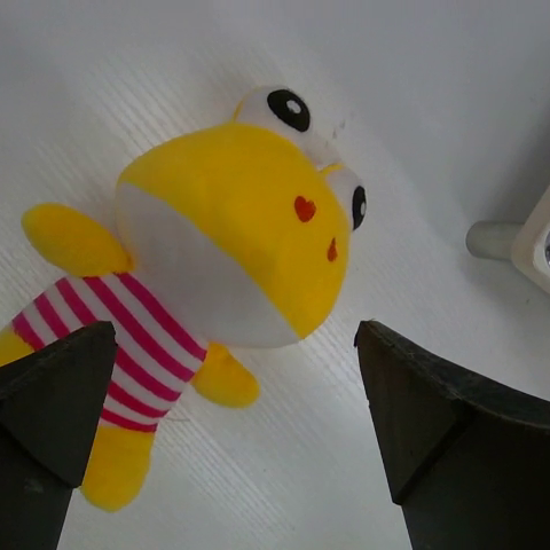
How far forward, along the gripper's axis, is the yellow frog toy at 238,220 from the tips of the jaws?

4.7cm

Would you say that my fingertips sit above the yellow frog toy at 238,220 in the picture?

no

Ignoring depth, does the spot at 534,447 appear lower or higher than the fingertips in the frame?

lower

